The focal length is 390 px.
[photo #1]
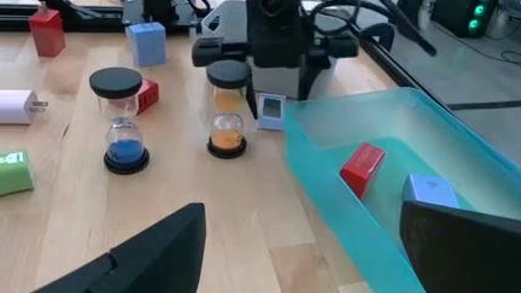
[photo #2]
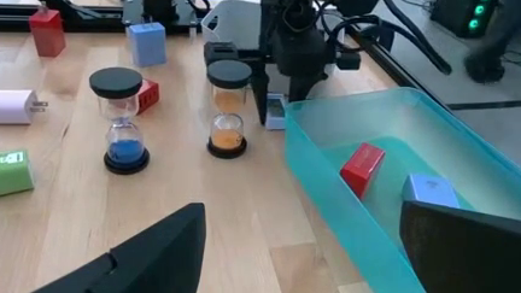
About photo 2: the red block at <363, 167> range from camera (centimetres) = 38
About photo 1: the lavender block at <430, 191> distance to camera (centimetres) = 39
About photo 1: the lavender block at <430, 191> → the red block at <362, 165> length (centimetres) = 8
